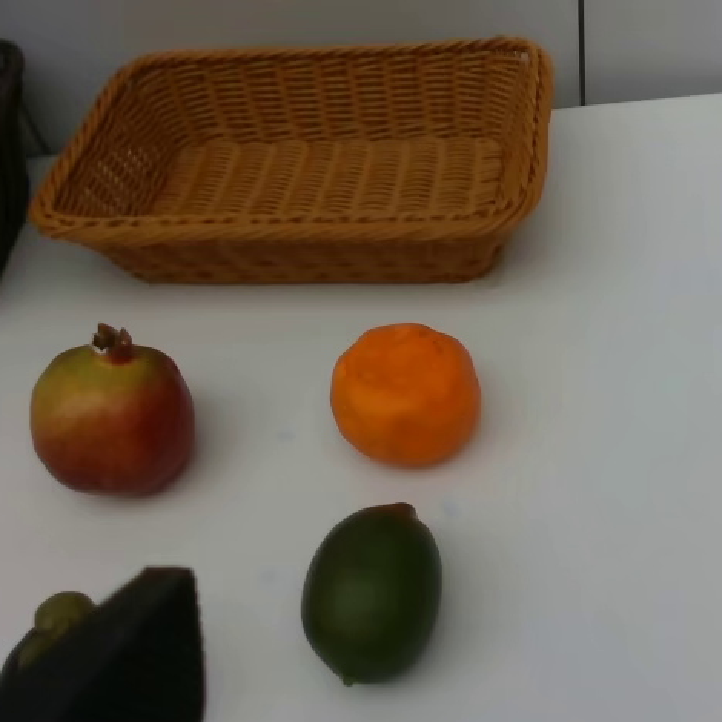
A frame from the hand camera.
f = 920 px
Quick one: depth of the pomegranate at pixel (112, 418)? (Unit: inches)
16.7 in.
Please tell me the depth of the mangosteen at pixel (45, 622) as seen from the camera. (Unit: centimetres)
36.3 cm.
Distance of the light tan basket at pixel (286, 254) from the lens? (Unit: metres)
0.532 m.
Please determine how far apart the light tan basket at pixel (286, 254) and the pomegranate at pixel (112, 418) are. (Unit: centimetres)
15.2 cm.
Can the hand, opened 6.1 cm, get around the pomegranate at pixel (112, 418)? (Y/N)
N.
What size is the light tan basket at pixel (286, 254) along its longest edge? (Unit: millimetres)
303 mm.
